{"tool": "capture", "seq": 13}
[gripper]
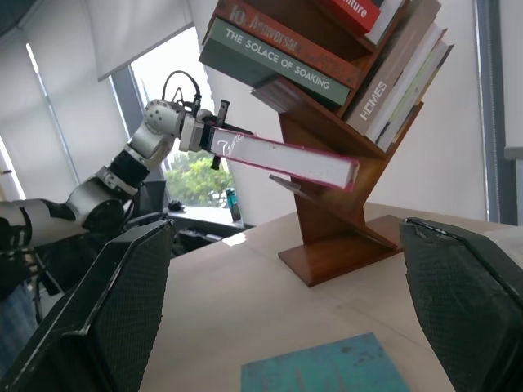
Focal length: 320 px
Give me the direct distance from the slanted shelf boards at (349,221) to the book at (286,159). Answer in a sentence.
The distance separating the slanted shelf boards at (349,221) and the book at (286,159) is roughly 168 mm.
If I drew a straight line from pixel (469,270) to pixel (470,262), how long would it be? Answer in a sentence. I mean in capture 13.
Pixel (469,270) and pixel (470,262) sit about 2 mm from each other.
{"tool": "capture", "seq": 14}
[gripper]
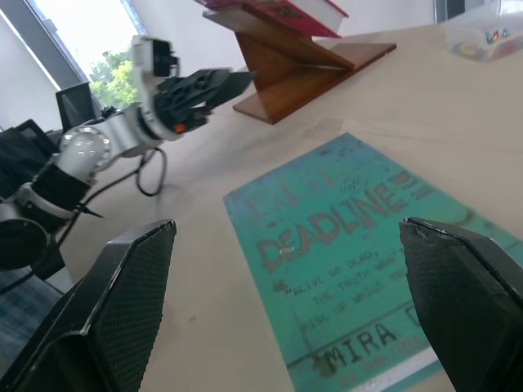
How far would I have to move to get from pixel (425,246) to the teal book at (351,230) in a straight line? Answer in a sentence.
Taking depth into account, pixel (425,246) and the teal book at (351,230) are 181 mm apart.
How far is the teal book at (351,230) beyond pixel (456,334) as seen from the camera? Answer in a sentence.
The depth of the teal book at (351,230) exceeds that of pixel (456,334) by 191 mm.
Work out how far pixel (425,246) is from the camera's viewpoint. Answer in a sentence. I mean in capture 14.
Relative to the camera, pixel (425,246) sits at a depth of 85 mm.
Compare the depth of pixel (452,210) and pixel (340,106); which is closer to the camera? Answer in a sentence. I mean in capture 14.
Measured from the camera, the closer of pixel (452,210) and pixel (340,106) is pixel (452,210).
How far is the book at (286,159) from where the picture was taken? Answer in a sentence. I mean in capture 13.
The range from the camera to the book at (286,159) is 471 mm.
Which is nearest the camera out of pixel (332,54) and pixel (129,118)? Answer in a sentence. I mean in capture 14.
Between pixel (129,118) and pixel (332,54), the nearer to the camera turns out to be pixel (129,118).
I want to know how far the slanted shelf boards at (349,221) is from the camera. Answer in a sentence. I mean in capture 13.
Along the camera's viewing axis, the slanted shelf boards at (349,221) is 547 mm out.
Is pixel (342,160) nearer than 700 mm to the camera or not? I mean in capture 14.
Yes
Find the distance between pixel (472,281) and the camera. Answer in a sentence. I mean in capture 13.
The range from the camera to pixel (472,281) is 66 mm.
